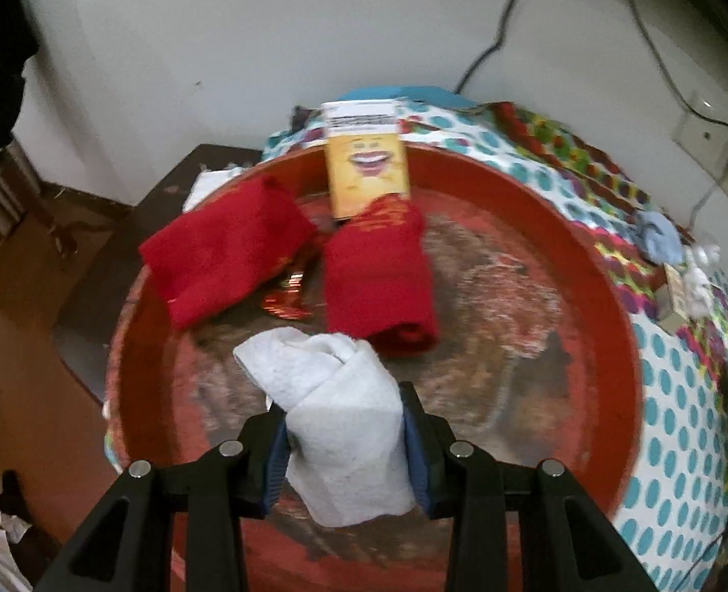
**Work out how far pixel [296, 179] is from the camera's viewpoint.**
From where the picture was taken, pixel [296, 179] is about 223 millimetres away.

**Give the depth of pixel [273, 278] relative to the camera.**
The camera is separated from pixel [273, 278] by 176 millimetres.

**Tell me the distance from the viewpoint to pixel [97, 399].**
Looking through the camera, pixel [97, 399] is about 272 millimetres away.

**Check: pixel [376, 110] nearer than 100 millimetres to camera?**
Nope

**Measured from the camera, is pixel [451, 128] farther than pixel [247, 412]?**
Yep

**Please report the distance between the lens and pixel [178, 438].**
The camera is separated from pixel [178, 438] by 142 millimetres.

**What is the direct line distance between pixel [296, 179] and pixel [97, 399]?**
The distance separating pixel [296, 179] and pixel [97, 399] is roughly 365 millimetres.

